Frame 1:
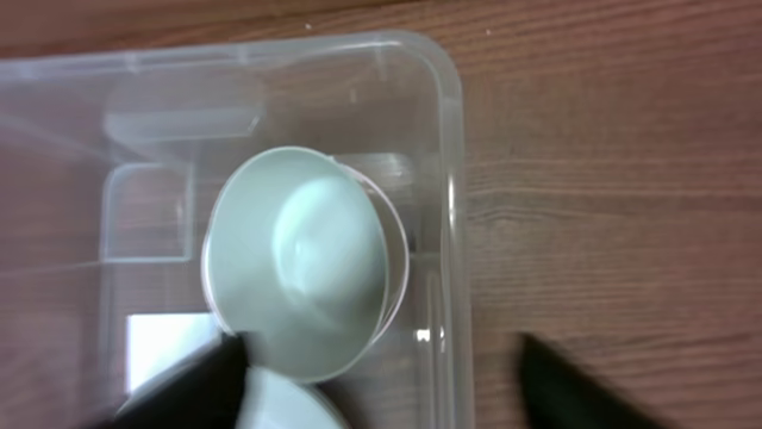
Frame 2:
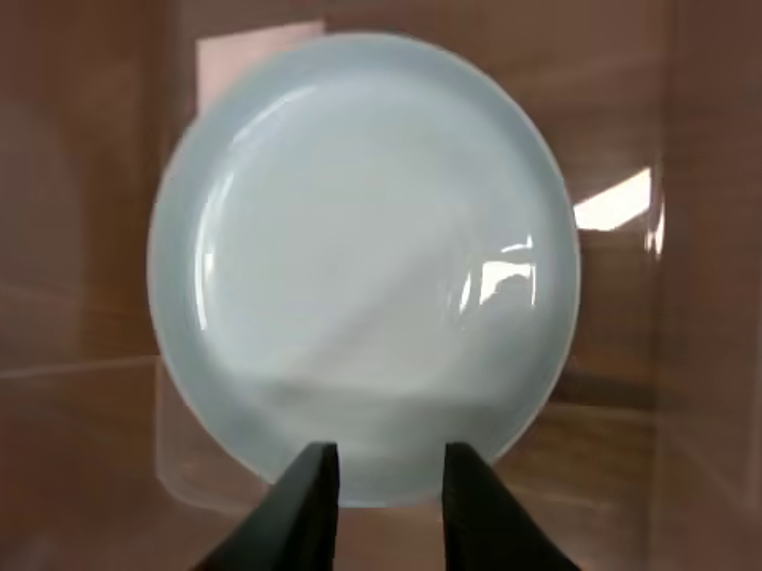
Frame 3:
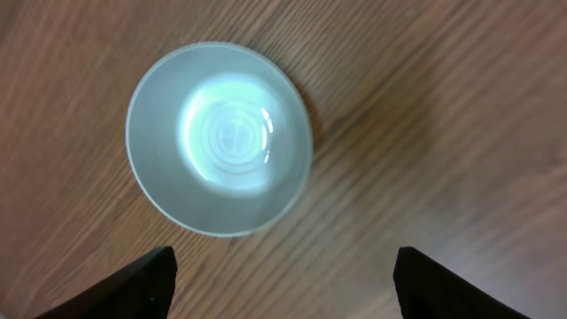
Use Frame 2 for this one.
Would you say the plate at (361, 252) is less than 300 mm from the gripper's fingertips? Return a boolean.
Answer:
true
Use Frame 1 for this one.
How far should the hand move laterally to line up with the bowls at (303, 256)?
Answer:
49 mm to the left
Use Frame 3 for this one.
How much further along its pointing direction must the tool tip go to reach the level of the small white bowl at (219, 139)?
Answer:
~137 mm
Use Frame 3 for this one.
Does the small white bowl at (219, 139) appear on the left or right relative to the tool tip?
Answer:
left
